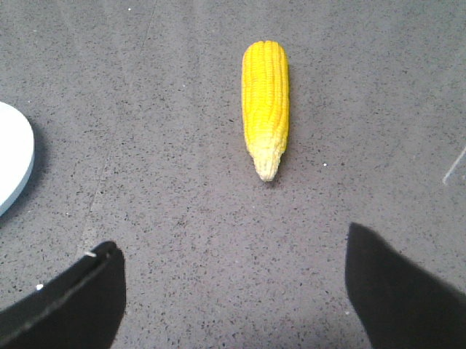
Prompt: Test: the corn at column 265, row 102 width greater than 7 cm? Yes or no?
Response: no

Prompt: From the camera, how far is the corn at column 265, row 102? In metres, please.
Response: 0.346 m from the camera.

